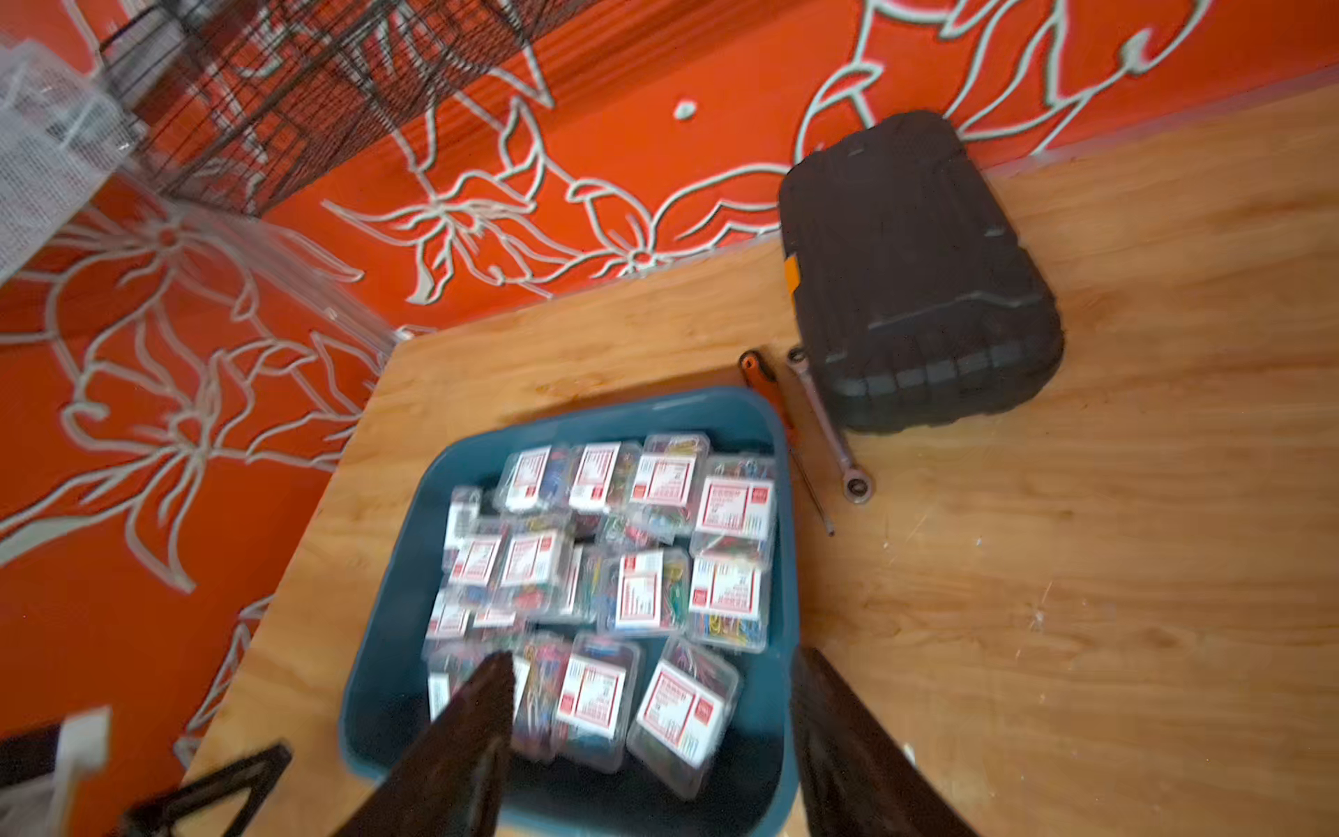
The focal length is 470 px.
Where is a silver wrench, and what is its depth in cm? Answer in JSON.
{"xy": [858, 483], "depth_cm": 33.1}
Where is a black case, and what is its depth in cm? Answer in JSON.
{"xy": [932, 335], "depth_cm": 28.6}
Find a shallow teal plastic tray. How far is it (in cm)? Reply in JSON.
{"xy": [560, 797], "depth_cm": 29.2}
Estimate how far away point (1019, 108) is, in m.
0.387
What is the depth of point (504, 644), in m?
0.371
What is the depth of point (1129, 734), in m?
0.220
